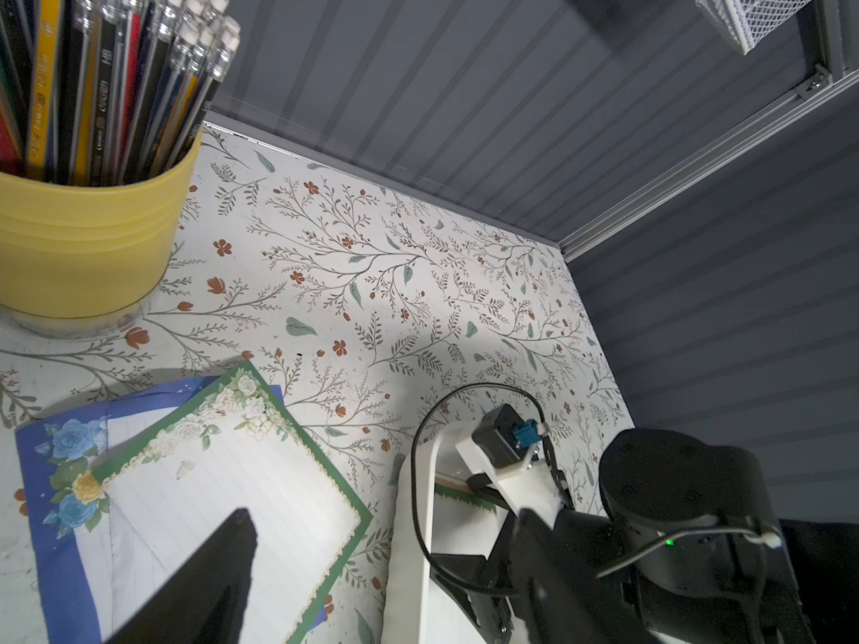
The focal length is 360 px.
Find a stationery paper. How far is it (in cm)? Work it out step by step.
Pixel: (226, 454)
Endpoints: (157, 421), (331, 582)
Size in the image = √((331 − 157)² + (582 − 421)²) = 237 px
Actual size ≈ 16.9 cm
Depth = focal length × actual size / size in the image = 360 × 16.9 / 237 = 25.7 cm
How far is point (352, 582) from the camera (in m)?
0.285
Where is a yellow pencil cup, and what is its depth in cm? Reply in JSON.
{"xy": [62, 253], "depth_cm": 16.1}
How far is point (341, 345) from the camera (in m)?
0.368
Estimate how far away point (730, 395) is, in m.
0.624
